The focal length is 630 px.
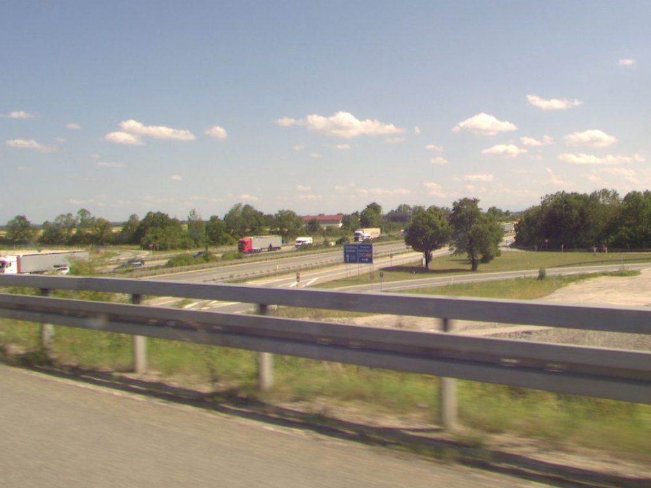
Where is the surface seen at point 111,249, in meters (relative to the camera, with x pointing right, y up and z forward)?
(-4.48, -0.10, 14.23)

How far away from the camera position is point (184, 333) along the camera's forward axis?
634 cm

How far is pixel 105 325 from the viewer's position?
284 inches

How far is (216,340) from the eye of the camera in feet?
19.8

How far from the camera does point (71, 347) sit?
28.1ft

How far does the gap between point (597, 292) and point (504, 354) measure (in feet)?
145

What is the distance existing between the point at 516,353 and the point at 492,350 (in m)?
1.56

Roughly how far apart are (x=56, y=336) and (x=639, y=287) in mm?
78521

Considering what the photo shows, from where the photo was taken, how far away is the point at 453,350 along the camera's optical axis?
37557 millimetres

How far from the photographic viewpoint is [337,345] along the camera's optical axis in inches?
1391

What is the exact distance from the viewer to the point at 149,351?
821cm

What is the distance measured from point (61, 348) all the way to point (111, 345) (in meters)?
0.60

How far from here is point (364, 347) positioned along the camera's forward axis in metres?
34.9

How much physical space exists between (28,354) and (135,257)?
5.73 meters

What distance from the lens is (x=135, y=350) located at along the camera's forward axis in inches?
292

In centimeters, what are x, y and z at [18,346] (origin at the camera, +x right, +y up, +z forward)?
(-408, -133, 924)

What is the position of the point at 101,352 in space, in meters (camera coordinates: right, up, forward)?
(-2.66, -1.26, 8.11)
